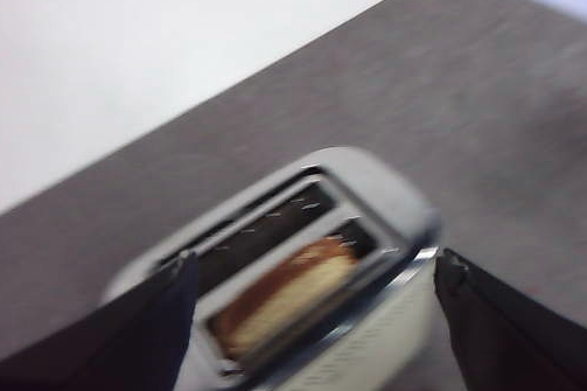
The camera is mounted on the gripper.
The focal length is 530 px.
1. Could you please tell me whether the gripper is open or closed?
The gripper is open, with its two dark fingers spread apart.
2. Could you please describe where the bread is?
The bread is in one of the toaster's two slots.
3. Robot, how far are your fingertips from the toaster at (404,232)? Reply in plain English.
Around 299 mm, I'd say.
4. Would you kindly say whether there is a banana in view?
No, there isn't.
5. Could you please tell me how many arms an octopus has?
An octopus has eight arms.
